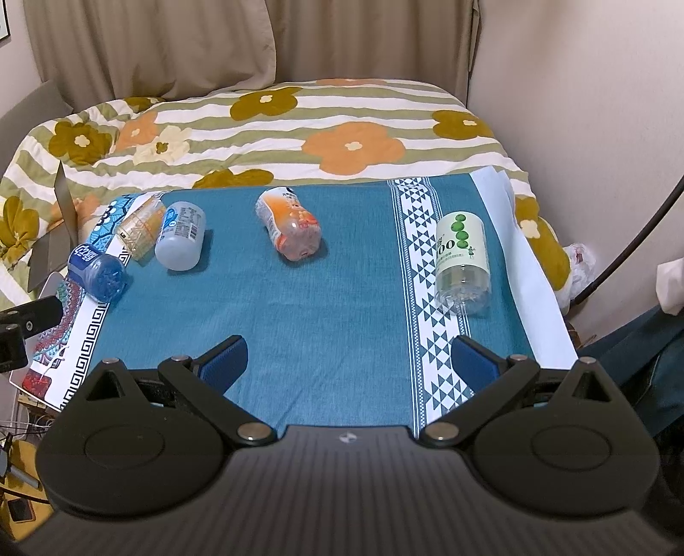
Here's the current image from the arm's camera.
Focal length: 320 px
Find the distance between the spot at 504,487 and the camera.
=> Approximately 3.8 cm.
Can you tell how much farther the camera is from the spot at 347,152 than from the spot at 559,472?
=> 82.4 cm farther.
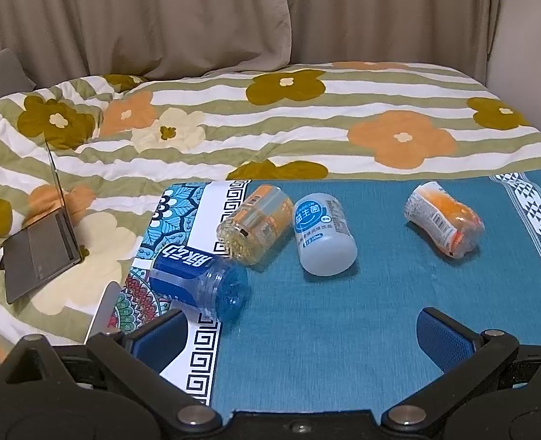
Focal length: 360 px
Find the distance between the spot at 252,103 and the camera.
=> Approximately 111.1 cm.
Can you tell how much farther the camera is from the spot at 335,152 than from the spot at 248,371?
=> 56.0 cm farther.
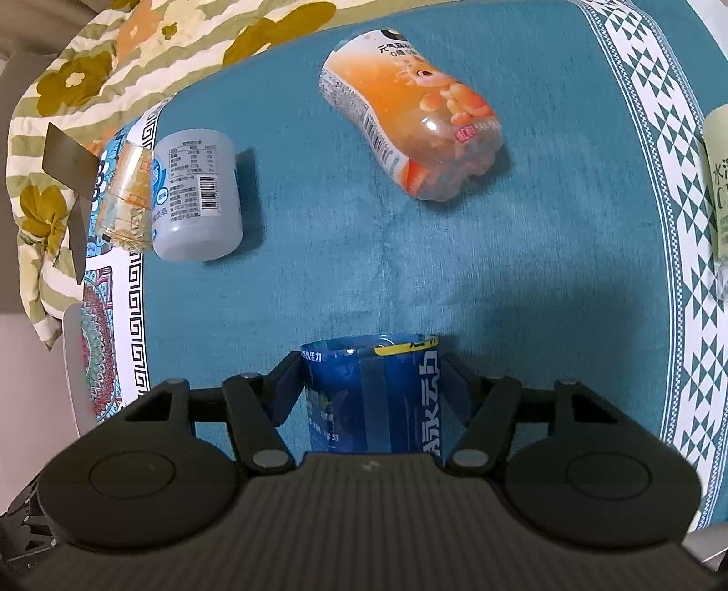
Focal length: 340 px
Find the distance between the spot at 548,40 and the camera.
=> Approximately 15.9 cm.
